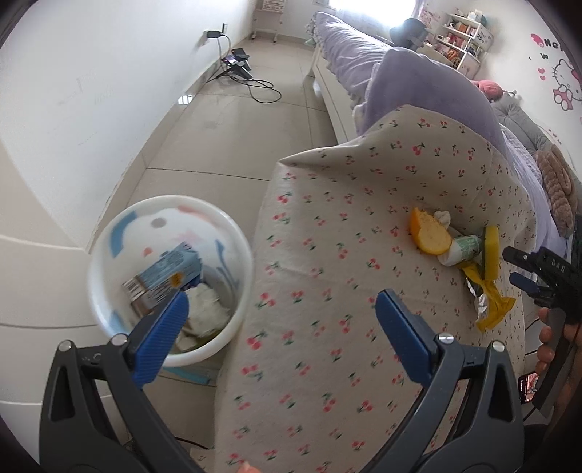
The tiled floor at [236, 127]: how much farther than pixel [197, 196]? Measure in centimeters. 21.0
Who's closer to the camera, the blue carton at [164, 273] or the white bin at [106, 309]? white bin
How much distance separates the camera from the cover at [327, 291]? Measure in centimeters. 20.9
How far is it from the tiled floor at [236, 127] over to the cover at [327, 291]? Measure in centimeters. 81.5
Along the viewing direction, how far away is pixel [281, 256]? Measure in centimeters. 21.7
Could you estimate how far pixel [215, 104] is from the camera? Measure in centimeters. 91.8
